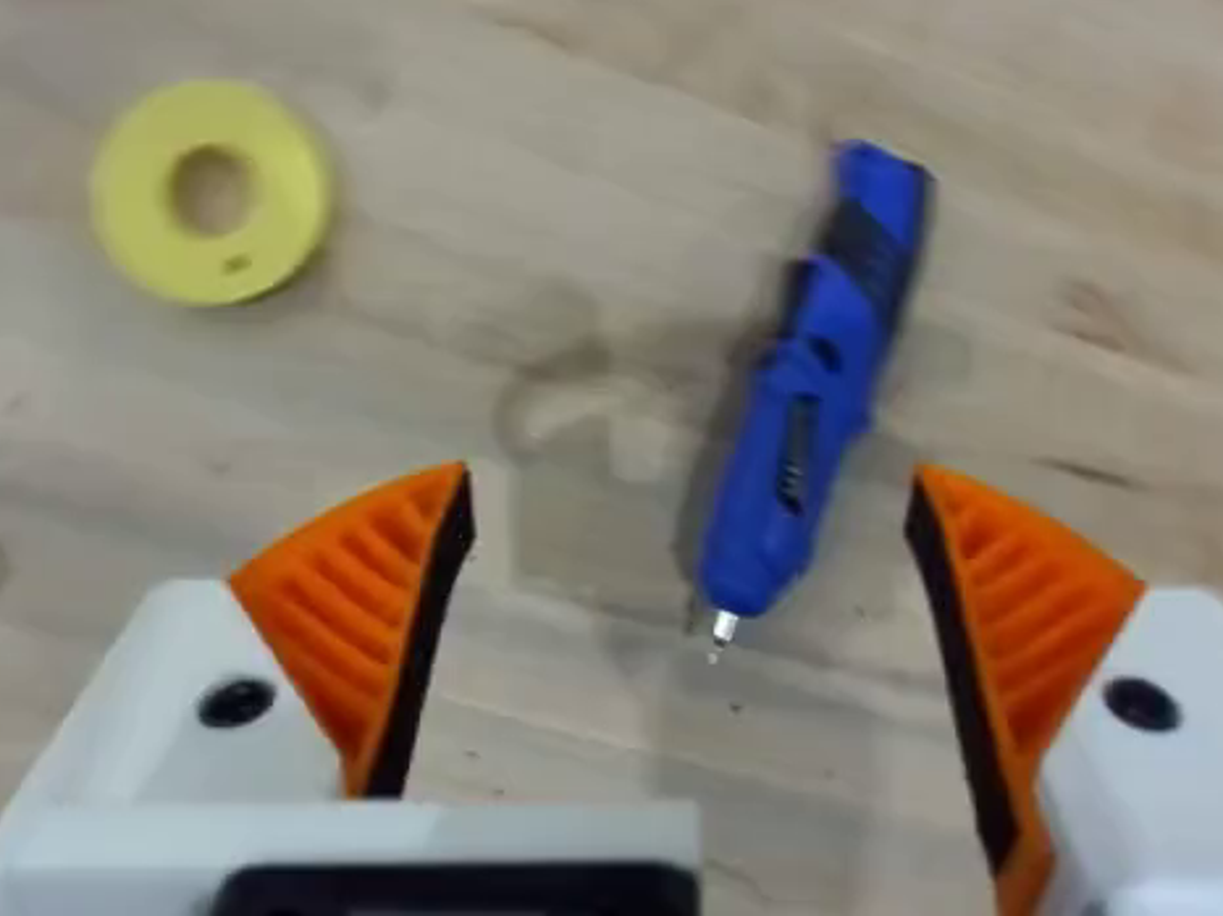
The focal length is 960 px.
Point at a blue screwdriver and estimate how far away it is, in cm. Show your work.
Position in the image: (846, 287)
Endpoints: (751, 387), (865, 428)
Span in the image = √((865 - 751)² + (428 - 387)²) = 121 px
True span ≈ 5.1 cm
Depth = focal length × true span / span in the image = 960 × 5.1 / 121 = 40.5 cm
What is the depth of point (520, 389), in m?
0.419
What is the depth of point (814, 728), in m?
0.442
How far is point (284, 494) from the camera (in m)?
0.412
